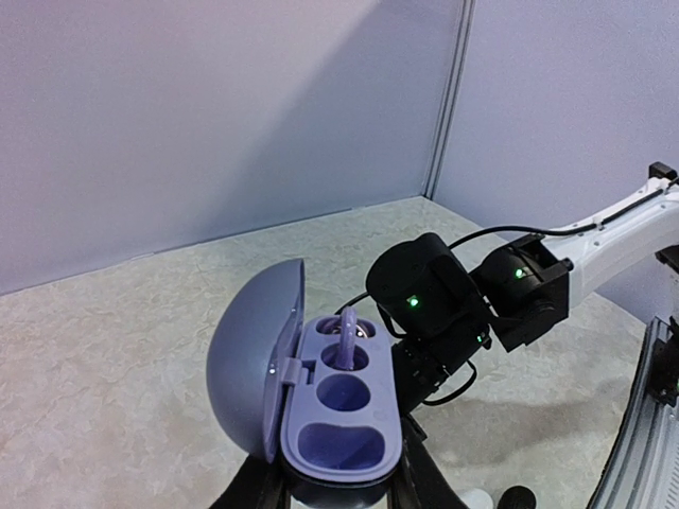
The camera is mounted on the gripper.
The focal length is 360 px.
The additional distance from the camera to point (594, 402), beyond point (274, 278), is 30.7 cm.
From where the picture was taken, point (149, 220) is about 56.9 cm away.
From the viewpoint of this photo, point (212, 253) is 61.2 cm away.
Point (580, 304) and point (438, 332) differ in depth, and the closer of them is point (438, 332).
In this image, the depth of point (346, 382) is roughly 8.9 cm.
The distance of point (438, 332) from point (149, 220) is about 51.6 cm.
